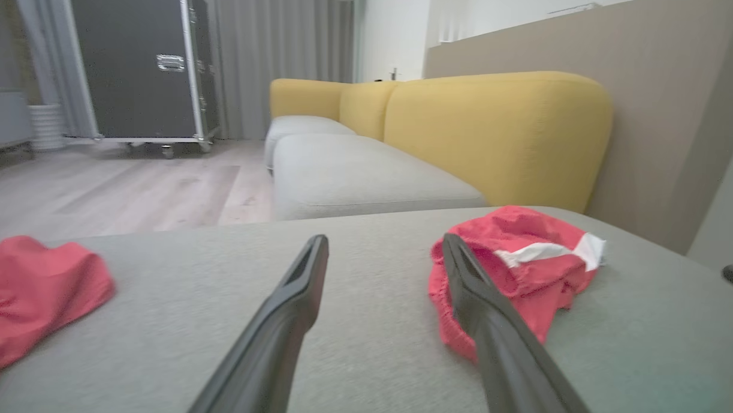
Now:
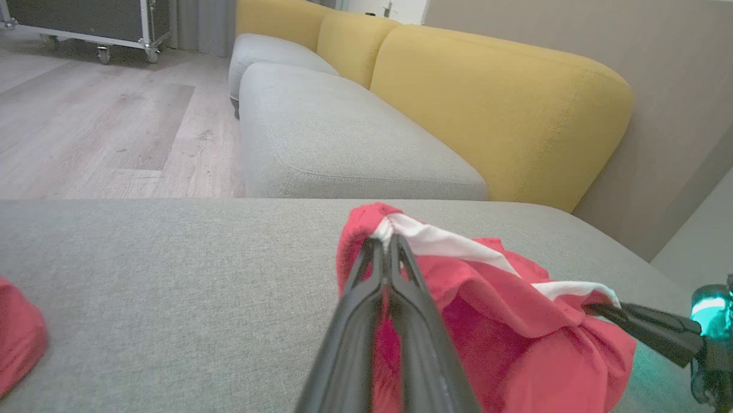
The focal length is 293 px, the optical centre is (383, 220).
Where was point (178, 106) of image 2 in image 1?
[226, 182]
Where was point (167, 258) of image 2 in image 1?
[195, 250]
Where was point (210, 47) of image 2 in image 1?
[252, 134]
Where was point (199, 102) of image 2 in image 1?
[243, 177]
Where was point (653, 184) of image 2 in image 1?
[654, 170]
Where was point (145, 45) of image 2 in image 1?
[199, 139]
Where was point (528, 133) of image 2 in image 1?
[513, 145]
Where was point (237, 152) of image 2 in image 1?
[273, 211]
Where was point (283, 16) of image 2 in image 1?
[308, 97]
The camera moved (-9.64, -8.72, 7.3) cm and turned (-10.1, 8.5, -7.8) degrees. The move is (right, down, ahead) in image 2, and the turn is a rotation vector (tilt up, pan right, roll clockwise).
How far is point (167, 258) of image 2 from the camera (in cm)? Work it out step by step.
Match in image 1: (195, 250)
Lens distortion: small
With the camera's turn undone = (195, 250) rotated by (10.1, -8.5, 7.8) degrees = (126, 166)
Shift in y = 166 - 258 = -92 px
Pixels from centre = 166 - 220 = -54 px
Depth = (focal length * move down - pixels from centre * move ahead) / shift = (293 * (-8.72) - (-54) * 7.3) / (-92) = (-2554.96 - (-394.2)) / (-92) = -2160.76 / (-92) = 23.5 cm
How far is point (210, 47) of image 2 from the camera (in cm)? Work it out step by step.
Match in image 1: (252, 134)
Lens distortion: small
With the camera's turn undone = (252, 134) rotated by (10.1, -8.5, 7.8) degrees = (201, 40)
Shift in x = 201 - 210 = -9 px, too small to triangulate
Depth by eye: about 282.3 cm
